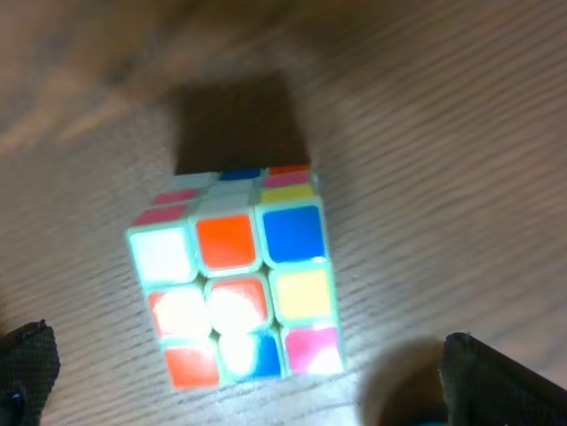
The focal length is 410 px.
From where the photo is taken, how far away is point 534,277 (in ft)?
0.597

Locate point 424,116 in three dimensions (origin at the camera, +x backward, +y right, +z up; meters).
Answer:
(-0.160, 0.053, 0.036)

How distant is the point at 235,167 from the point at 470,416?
0.112m

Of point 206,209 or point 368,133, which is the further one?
point 368,133

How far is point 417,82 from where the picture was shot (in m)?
0.156

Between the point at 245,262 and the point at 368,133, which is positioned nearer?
the point at 245,262

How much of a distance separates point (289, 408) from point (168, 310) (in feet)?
0.365

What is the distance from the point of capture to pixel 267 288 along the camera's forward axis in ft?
0.384

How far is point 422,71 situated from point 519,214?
0.071 m

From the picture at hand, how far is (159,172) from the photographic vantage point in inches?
6.40

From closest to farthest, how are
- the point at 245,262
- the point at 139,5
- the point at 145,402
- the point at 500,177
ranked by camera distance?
the point at 245,262 < the point at 139,5 < the point at 500,177 < the point at 145,402

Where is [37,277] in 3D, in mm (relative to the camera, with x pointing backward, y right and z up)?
(-175, -111, -29)

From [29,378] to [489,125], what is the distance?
0.168 metres

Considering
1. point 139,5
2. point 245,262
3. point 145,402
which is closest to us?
point 245,262

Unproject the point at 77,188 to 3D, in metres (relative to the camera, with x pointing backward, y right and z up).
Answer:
(-0.163, -0.086, 0.010)

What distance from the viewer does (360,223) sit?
172mm

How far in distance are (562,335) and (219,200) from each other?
16.7cm

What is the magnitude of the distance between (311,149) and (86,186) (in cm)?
9.3

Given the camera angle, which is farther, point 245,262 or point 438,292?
point 438,292

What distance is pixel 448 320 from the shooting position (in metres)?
0.187

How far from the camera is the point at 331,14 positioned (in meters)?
0.148

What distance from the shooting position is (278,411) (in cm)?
20.0

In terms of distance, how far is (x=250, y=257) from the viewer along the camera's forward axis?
0.114 meters
